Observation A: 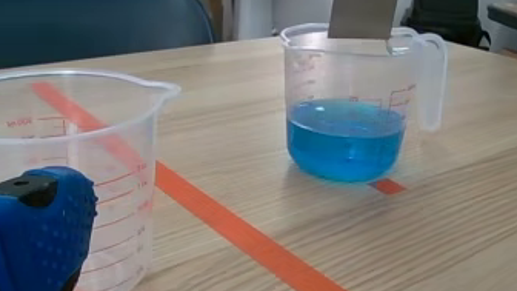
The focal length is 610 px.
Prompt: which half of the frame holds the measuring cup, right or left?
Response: right

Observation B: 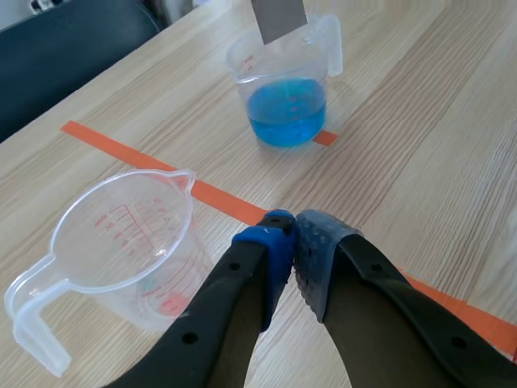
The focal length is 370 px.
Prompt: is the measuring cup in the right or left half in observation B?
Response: left

